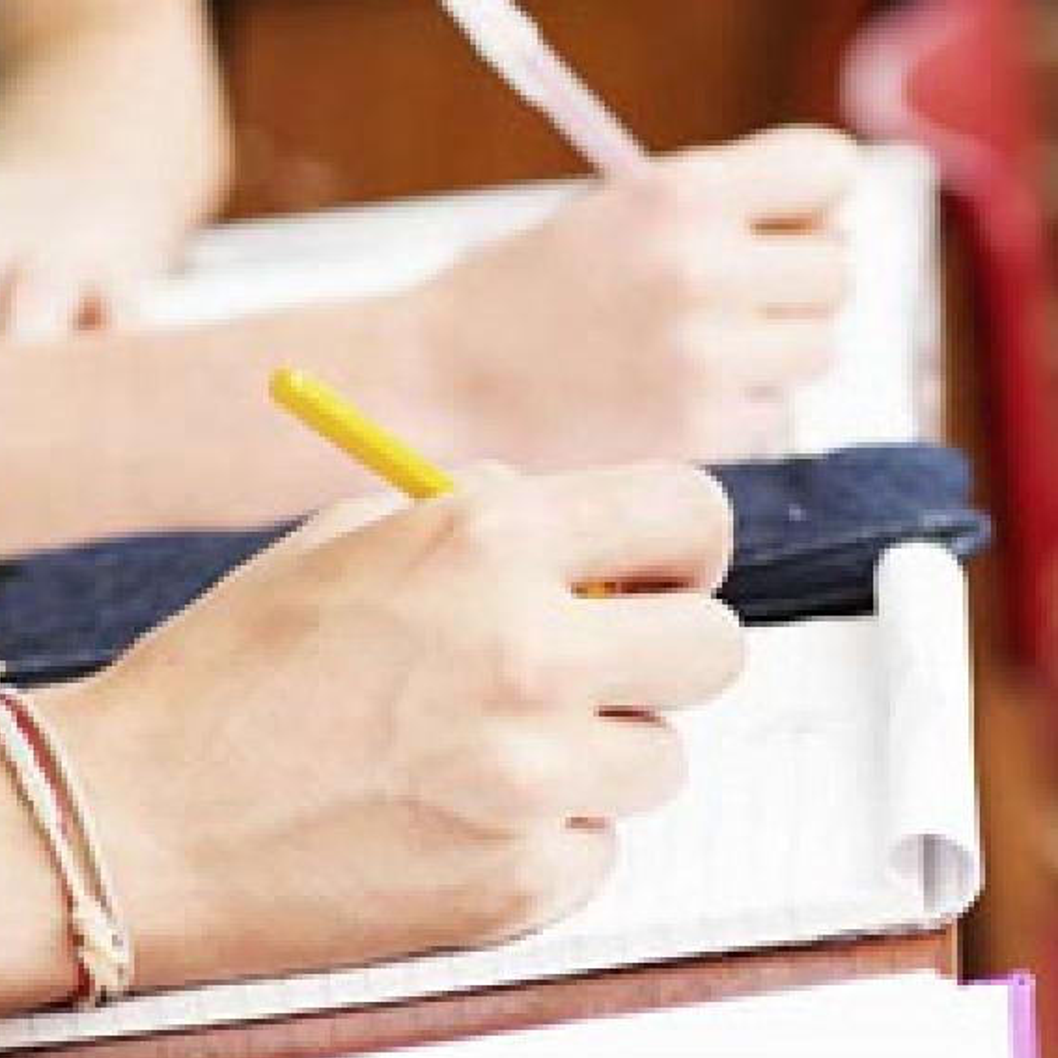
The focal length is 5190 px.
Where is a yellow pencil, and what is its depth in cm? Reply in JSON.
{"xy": [368, 441], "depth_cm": 90.9}
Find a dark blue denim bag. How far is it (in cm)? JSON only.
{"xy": [174, 571], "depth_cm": 99.3}
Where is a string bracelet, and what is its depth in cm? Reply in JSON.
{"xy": [60, 835], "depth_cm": 87.9}
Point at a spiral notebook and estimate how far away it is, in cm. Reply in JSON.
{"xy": [737, 836], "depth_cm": 89.5}
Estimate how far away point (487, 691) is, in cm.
86.7
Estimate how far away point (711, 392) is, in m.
1.054
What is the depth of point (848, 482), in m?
0.968
